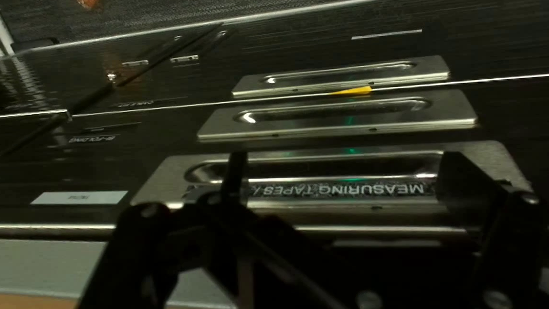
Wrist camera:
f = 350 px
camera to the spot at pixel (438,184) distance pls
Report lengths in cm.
The depth is 16.4cm.

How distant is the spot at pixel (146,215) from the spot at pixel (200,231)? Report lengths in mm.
It's about 17mm.

